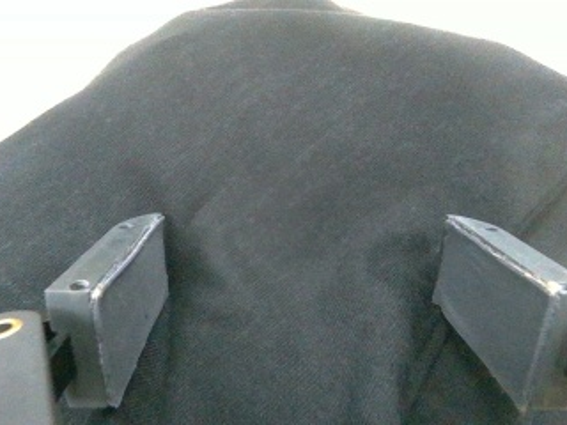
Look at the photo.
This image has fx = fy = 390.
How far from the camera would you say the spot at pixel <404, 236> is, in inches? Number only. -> 4.9
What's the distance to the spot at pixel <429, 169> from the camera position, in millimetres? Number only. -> 142
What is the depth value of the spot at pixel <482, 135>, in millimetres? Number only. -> 150
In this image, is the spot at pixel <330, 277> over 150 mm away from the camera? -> no
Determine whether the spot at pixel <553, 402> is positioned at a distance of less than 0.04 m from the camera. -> no
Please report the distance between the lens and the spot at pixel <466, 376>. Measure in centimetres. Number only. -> 9.5
